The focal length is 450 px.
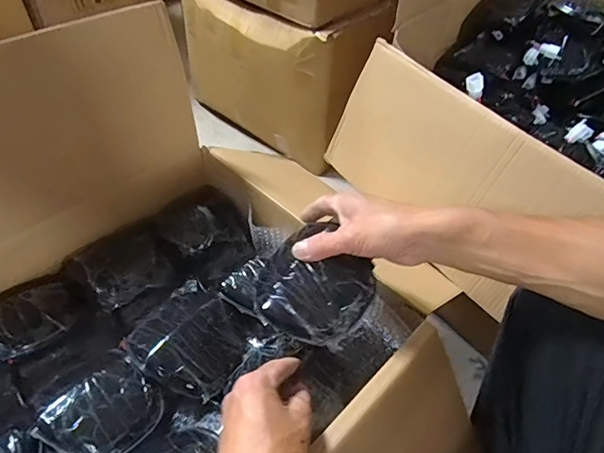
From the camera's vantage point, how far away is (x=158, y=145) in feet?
2.096

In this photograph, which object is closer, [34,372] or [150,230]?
[34,372]

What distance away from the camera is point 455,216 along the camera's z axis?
1.293ft

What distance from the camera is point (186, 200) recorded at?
67.7 cm

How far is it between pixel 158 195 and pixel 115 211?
0.211ft

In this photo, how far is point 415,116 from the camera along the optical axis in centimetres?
68.1

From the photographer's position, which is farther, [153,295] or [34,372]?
[153,295]

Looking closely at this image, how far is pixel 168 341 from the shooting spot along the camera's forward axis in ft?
1.656

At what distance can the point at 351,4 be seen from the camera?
1021 mm

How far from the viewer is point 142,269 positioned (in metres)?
0.601

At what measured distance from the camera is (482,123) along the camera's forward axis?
59.5cm

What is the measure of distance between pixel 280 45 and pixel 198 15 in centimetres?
31.2

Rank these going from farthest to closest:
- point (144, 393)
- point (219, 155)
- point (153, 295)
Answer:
1. point (219, 155)
2. point (153, 295)
3. point (144, 393)

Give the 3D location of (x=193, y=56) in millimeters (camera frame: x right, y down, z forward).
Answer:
(-323, -504, 1318)

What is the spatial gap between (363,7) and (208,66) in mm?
476

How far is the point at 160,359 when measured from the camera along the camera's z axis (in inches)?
19.63

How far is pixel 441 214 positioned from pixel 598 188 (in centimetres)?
25.6

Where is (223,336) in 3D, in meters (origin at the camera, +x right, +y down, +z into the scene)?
(-0.095, 0.134, 0.545)

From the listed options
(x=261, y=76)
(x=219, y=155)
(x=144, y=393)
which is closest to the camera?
(x=144, y=393)

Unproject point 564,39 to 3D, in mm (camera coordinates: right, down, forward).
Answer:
(475, -339, 804)

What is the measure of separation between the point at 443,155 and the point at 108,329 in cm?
52.0

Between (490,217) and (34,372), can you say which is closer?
(490,217)

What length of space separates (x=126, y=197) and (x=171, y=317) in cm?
21.8
